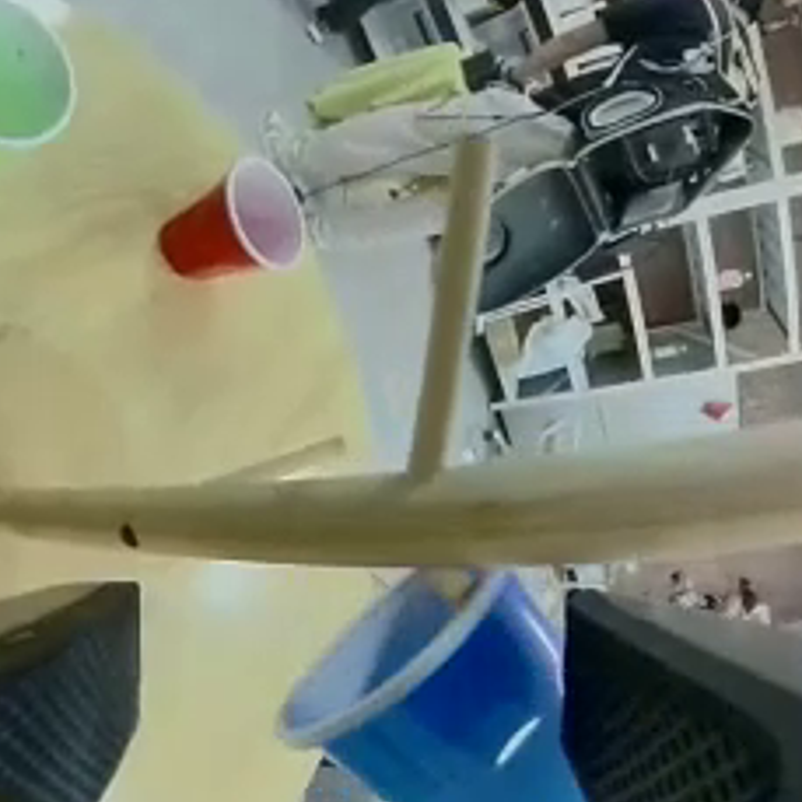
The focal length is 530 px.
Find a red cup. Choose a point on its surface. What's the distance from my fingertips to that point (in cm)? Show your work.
Where the fingertips would meet: at (311, 582), depth ~ 10.7 cm
Red cup: at (267, 211), depth ~ 35.5 cm
Forward = object depth - fingertip depth = 35.5 - 10.7 = 24.8 cm
Right of the fingertips ~ -4.5 cm
Down from the fingertips ~ -13.6 cm
Total distance = sqrt(forward**2 + right**2 + down**2) = sqrt(24.8**2 + (-4.5)**2 + (-13.6)**2) = 28.6 cm
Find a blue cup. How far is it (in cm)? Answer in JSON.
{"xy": [439, 698], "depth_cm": 10.2}
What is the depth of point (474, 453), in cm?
312.0
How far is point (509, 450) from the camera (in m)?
3.51
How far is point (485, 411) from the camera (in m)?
3.41
